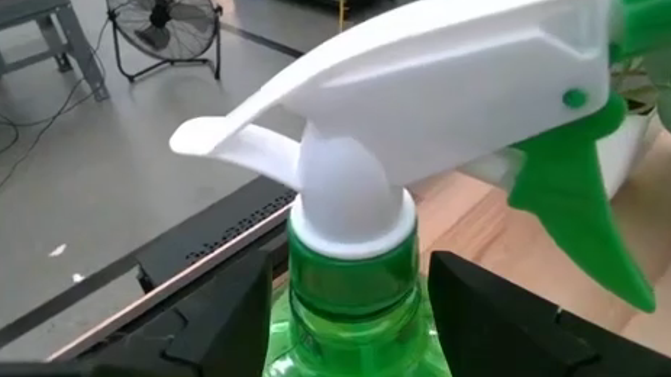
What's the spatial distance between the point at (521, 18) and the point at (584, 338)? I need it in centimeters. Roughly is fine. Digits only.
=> 5
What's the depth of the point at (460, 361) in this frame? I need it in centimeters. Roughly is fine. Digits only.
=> 9
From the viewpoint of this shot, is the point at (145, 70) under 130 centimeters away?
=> No.
